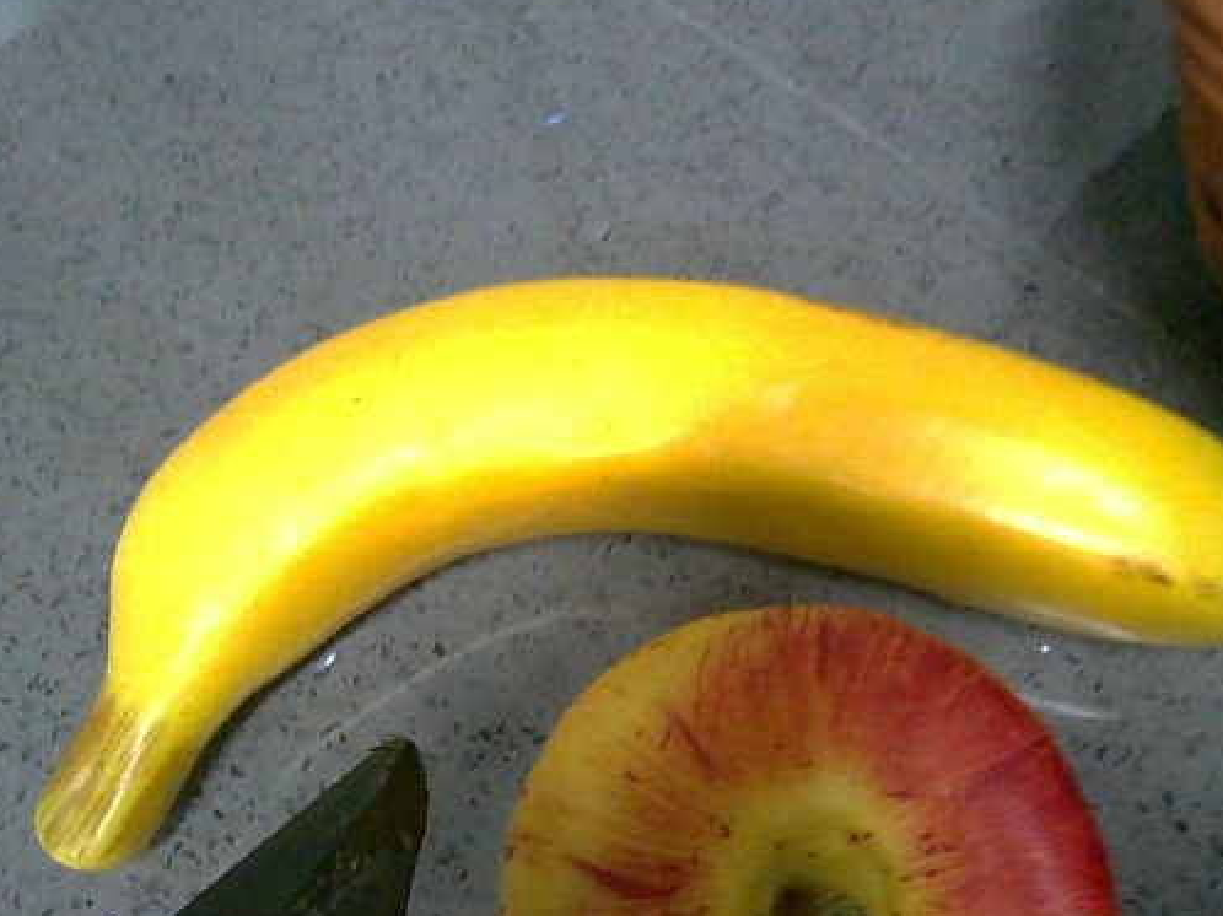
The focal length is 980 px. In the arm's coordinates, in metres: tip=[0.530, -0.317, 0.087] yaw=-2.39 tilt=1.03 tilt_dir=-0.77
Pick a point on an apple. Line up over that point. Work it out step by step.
Apple: pixel (806, 880)
Spot straight below the gripper: (814, 756)
Error right in the picture ≈ -0.001 m
Error up in the picture ≈ -0.014 m
Picture right, in the arm's axes = (cos(yaw), sin(yaw)) = (cos(-2.39), sin(-2.39)) = (-0.731, -0.683)
Picture up, in the arm's axes = (-sin(yaw), cos(yaw)) = (0.683, -0.731)
Move = error right · picture right + error up · picture up = -0.001 · (-0.731, -0.683) + (-0.014) · (0.683, -0.731) = (-0.009, 0.011) m
New position = tip + move = (0.530, -0.317) + (-0.009, 0.011) = (0.521, -0.306) m
Length of the move = √((-0.009)² + 0.011²) = 0.014 m
Lined up before moving (within 0.02 m)? 0.014 < 0.02, so yes
